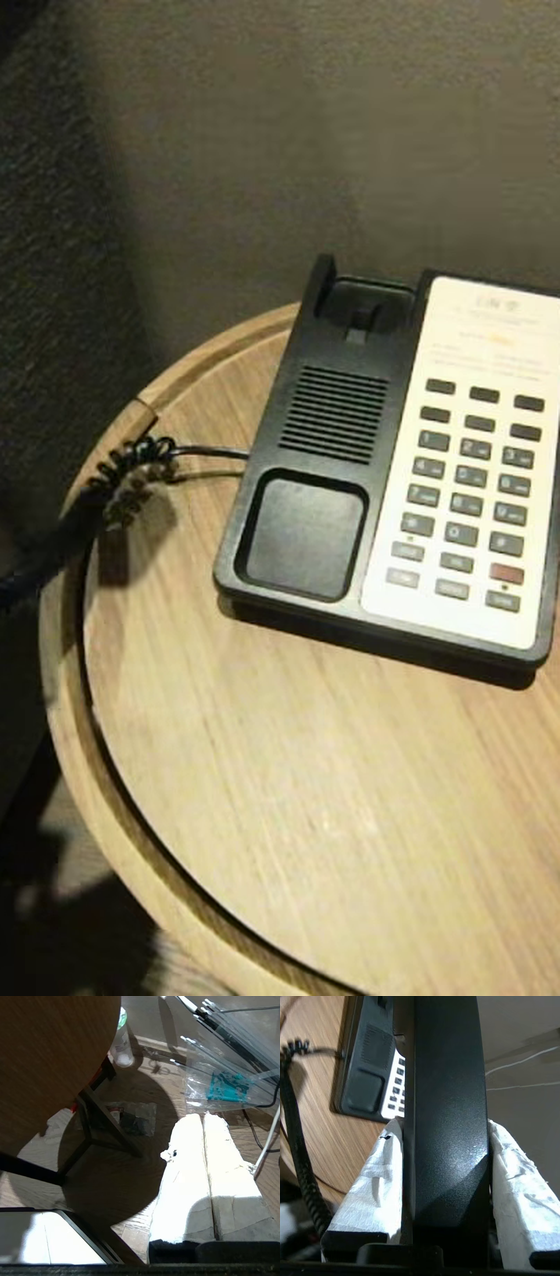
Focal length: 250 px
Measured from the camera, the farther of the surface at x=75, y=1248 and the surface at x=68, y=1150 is the surface at x=68, y=1150.
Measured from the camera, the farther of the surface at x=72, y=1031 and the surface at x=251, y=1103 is the surface at x=251, y=1103.
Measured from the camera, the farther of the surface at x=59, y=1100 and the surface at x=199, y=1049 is the surface at x=199, y=1049.
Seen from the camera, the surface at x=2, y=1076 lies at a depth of 22 cm.
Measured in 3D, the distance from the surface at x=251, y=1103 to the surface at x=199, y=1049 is 18 cm.
